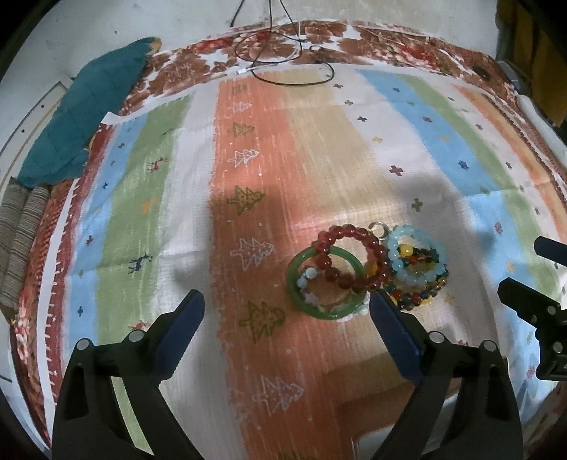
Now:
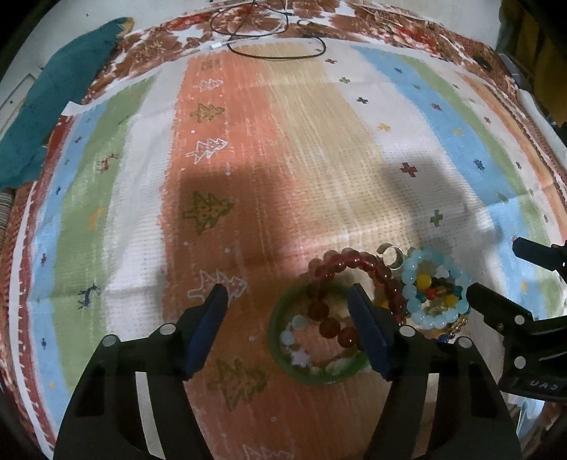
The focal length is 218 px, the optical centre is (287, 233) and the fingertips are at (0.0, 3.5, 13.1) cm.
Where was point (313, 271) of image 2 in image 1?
[321, 238]
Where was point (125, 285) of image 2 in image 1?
[177, 250]
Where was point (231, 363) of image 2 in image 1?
[259, 304]
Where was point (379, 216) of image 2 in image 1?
[370, 202]
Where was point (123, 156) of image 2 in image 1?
[172, 160]
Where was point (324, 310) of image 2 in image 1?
[328, 263]
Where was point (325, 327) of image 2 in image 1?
[328, 273]
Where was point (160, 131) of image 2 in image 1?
[203, 142]
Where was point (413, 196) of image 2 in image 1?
[398, 189]
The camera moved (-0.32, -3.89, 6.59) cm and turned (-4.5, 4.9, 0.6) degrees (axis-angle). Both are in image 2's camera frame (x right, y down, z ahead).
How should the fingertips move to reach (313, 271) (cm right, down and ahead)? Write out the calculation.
In image 1: (321, 238)
Lens distortion: small
With the camera's turn undone = (321, 238) rotated by (4.5, -4.9, -0.6) degrees = (302, 221)
Parallax in y = 221 − 271 = -50 px
Pixels from centre = 221 − 233 = -12 px
Depth = (focal length × move down − pixels from centre × move ahead) / parallax = (218 × (-3.89) − (-12) × 6.59) / (-50) = (-848.02 − (-79.08)) / (-50) = -768.94 / (-50) = 15.4 cm
Right of the camera = (x − centre x) × depth / focal length = (313 − 287) × 15.4 / 218 = 1.8 cm
Down from the camera = (y − centre y) × depth / focal length = (271 − 233) × 15.4 / 218 = 2.7 cm
From the fingertips = (right, down, depth) − fingertips = (1.8, 2.7, 15.4) − (0.0, 3.5, 13.1) = (1.8, -0.8, 2.3) cm
Would closing now pinch that exact spot? no
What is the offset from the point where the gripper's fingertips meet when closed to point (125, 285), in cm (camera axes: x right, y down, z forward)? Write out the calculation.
In image 1: (177, 250)
Lens distortion: too large to triangulate
Depth by eye ≈ 14.0 cm
Right of the camera ≈ -13.4 cm
Down from the camera ≈ 4.3 cm
From the fingertips = (right, down, depth) − fingertips = (-13.4, 4.3, 14.0) − (0.0, 3.5, 13.1) = (-13.4, 0.8, 0.9) cm
Would closing now pinch that exact spot? no
